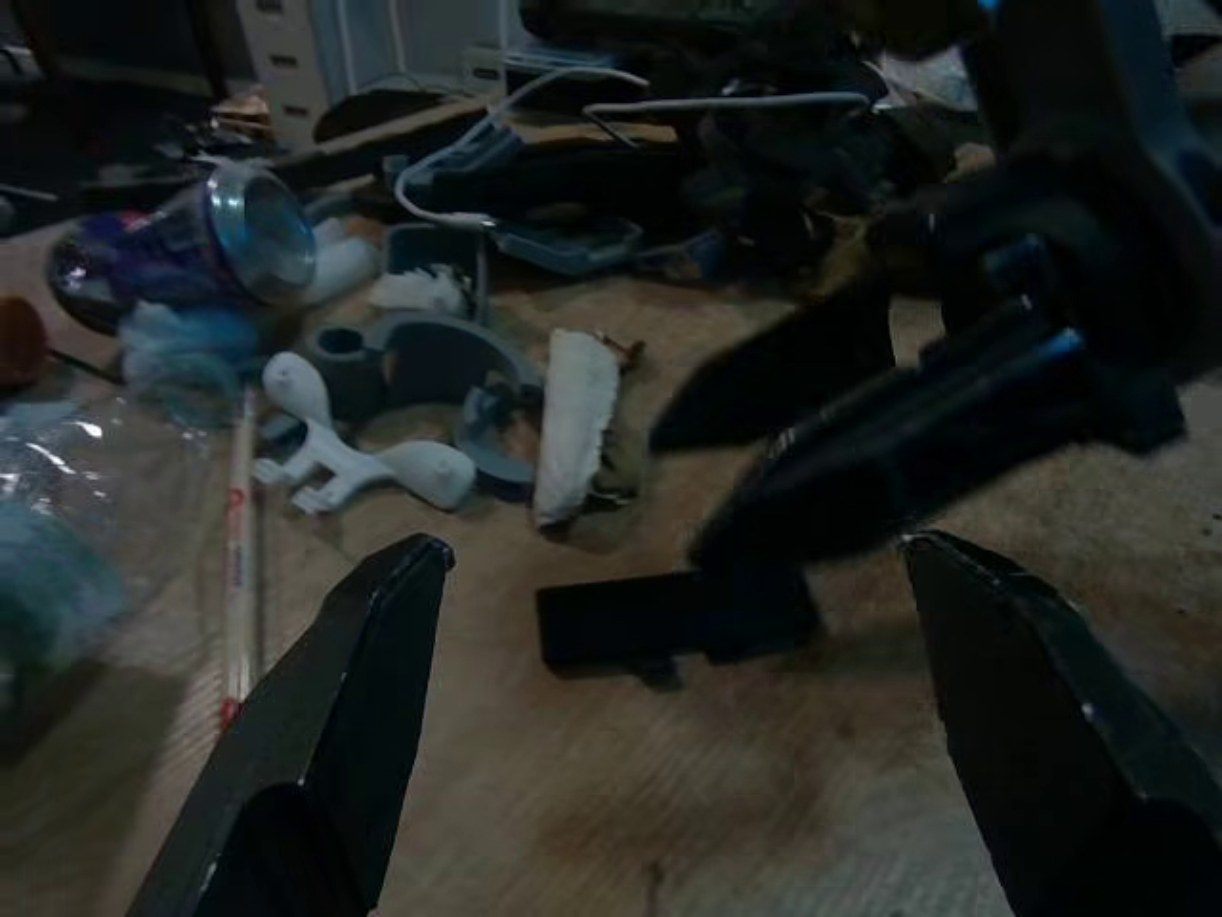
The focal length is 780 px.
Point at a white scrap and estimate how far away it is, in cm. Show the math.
Pixel: (583, 371)
Edge pixels: (543, 427), (602, 433)
Span in the image = √((602 - 543)² + (433 - 427)²) = 59 px
Actual span ≈ 2.2 cm
Depth = focal length × actual span / span in the image = 780 × 2.2 / 59 = 29.1 cm
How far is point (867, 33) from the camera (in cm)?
18.2
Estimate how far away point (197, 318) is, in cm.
32.7
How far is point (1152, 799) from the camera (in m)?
0.063
